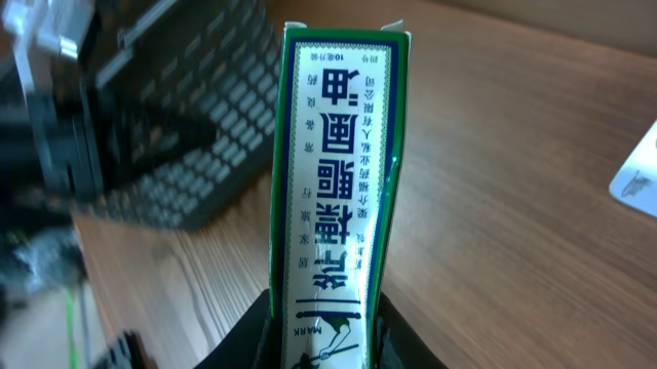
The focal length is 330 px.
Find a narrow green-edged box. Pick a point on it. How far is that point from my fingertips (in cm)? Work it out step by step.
Where the fingertips would meet: at (324, 305), depth ≈ 9.5 cm
Narrow green-edged box: at (341, 114), depth ≈ 7.3 cm
Forward = object depth − fingertip depth = 7.3 − 9.5 = -2.2 cm
Right of the fingertips ≈ 0.4 cm
Down from the fingertips ≈ -5.0 cm
Straight-line distance = √(forward² + right² + down²) = √((-2.2)² + 0.4² + (-5.0)²) = 5.5 cm
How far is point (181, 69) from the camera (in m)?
0.363
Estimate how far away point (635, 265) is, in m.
0.305
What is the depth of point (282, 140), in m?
0.074
